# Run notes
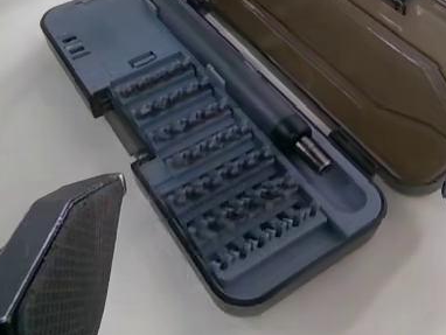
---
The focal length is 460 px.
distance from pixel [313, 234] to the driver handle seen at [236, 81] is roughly 8.2cm
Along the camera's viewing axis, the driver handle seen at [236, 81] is 21.8cm out.
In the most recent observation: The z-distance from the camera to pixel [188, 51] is 23.4cm.
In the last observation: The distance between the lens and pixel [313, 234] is 18.1cm.
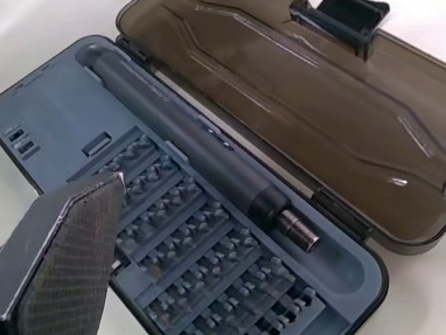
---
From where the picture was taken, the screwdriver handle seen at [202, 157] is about 19.9cm away.
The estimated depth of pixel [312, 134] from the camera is 20.5cm.
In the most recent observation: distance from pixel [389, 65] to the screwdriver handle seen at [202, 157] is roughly 10.0cm
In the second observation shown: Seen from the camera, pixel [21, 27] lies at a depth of 28.9cm.
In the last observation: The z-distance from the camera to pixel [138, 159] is 20.7cm.
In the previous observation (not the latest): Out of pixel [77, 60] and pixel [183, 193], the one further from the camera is pixel [77, 60].
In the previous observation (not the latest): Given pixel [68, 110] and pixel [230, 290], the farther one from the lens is pixel [68, 110].
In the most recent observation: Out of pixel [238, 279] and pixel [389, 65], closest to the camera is pixel [238, 279].
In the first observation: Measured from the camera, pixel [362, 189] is 18.7cm away.
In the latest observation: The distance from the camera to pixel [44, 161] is 21.5cm.
